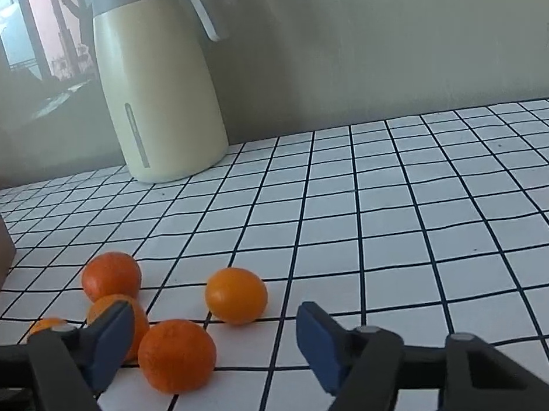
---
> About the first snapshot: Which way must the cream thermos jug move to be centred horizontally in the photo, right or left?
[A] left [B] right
[B] right
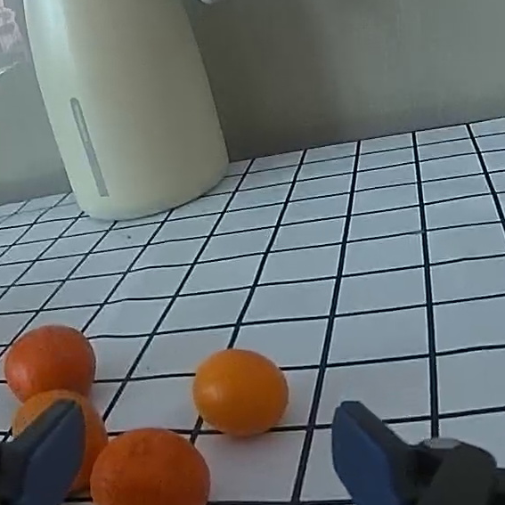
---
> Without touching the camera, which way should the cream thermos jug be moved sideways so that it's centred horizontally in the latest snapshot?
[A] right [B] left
[A] right
